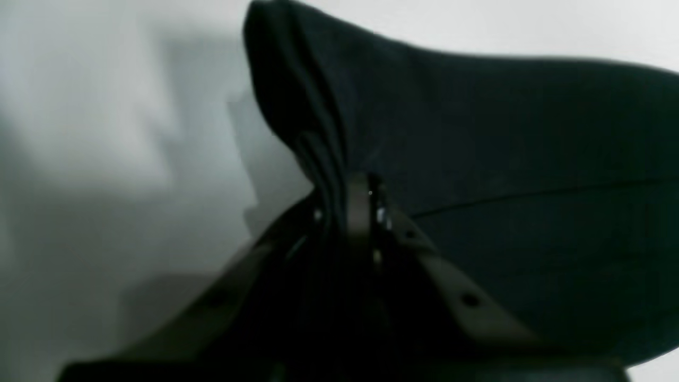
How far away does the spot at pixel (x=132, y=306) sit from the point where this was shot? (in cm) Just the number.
15.5
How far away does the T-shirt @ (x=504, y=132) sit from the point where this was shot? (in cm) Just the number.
15.1
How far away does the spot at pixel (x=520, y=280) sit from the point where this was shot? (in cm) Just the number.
14.4
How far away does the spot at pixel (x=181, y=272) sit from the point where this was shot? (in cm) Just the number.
15.6
